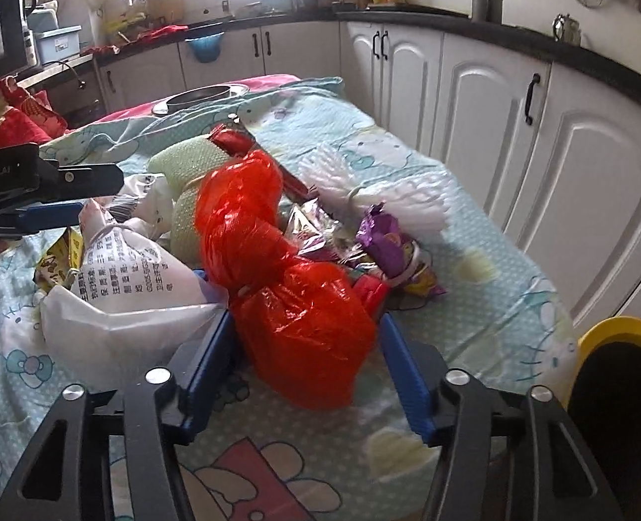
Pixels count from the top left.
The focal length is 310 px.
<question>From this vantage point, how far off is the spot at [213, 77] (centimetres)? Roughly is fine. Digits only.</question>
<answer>125</answer>
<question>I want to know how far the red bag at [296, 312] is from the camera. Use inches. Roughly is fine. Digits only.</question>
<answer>5</answer>
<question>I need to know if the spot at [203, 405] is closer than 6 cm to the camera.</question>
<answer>no</answer>
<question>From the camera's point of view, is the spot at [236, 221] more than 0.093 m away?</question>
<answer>yes</answer>
